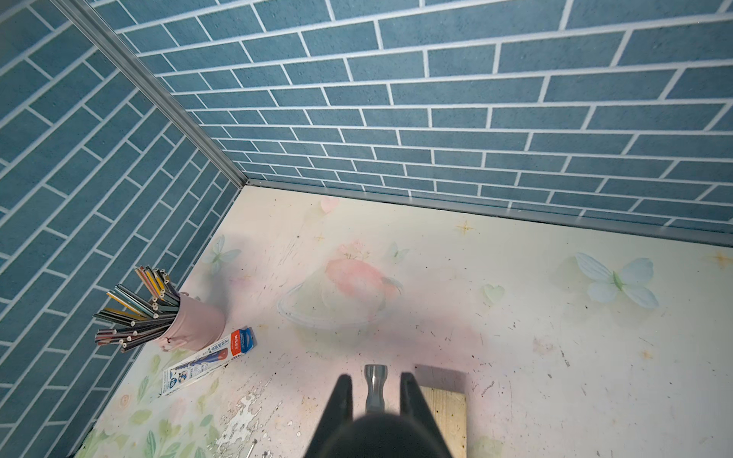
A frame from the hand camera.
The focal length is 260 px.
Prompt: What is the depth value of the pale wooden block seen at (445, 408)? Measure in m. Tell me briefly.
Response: The camera is separated from the pale wooden block seen at (445, 408) by 0.370 meters.

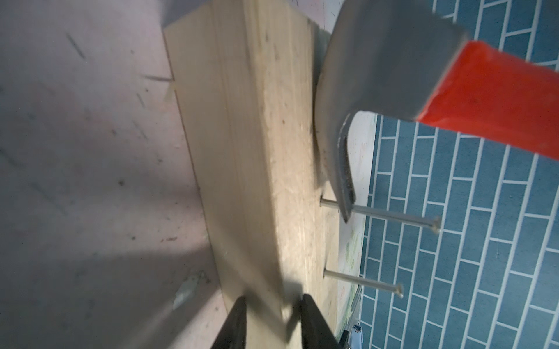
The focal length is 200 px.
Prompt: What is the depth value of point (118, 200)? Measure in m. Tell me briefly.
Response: The camera is separated from point (118, 200) by 0.062 meters.

